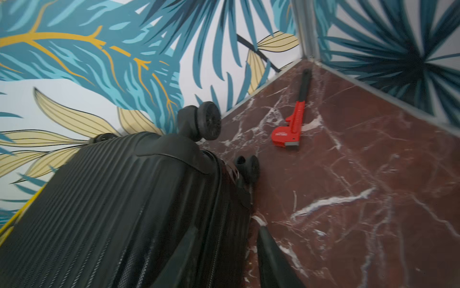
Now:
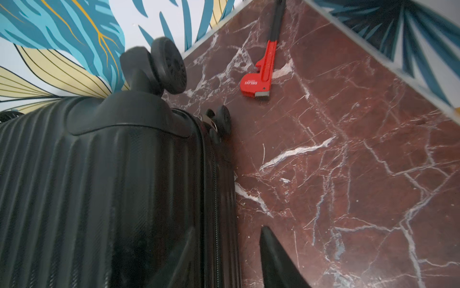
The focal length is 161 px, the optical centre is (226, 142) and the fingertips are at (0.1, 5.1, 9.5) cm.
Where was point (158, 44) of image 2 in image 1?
[203, 106]
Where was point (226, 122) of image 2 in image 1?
[253, 169]
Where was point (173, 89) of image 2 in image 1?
[207, 137]
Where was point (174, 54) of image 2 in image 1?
[213, 113]
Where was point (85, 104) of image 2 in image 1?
[149, 138]
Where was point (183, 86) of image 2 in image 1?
[215, 135]
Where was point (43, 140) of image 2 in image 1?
[120, 155]
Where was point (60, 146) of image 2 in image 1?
[127, 161]
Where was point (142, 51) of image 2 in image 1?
[191, 108]
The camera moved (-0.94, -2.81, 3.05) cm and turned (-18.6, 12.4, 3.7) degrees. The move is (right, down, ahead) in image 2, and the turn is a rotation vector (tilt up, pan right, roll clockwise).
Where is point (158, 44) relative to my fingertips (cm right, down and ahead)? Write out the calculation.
Same point in image 1: (203, 106)
Lens distortion: small
With the camera's turn undone = (203, 106) rotated by (18.6, -12.4, -3.7) degrees = (154, 43)
Parallax in x = 154 - 158 = -4 px, too small to triangulate
Depth ≈ 15.2 cm
Right of the camera ≈ -6.4 cm
Down from the camera ≈ -8.6 cm
Offset = (right, down, depth) - fingertips = (-6.4, -8.6, 15.2) - (0.1, 5.1, 9.5) = (-6.5, -13.7, 5.7) cm
Between the fingers? no
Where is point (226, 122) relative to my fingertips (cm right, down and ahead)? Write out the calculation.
Same point in image 1: (253, 169)
Lens distortion: small
With the camera's turn undone = (253, 169) rotated by (18.6, -12.4, -3.7) degrees = (218, 115)
Parallax in x = 218 - 226 = -8 px, too small to triangulate
Depth ≈ 29.5 cm
Right of the camera ≈ 0.0 cm
Down from the camera ≈ -3.4 cm
Offset = (right, down, depth) - fingertips = (0.0, -3.4, 29.5) - (0.1, 5.1, 9.5) = (-0.1, -8.5, 20.0) cm
Between the fingers? no
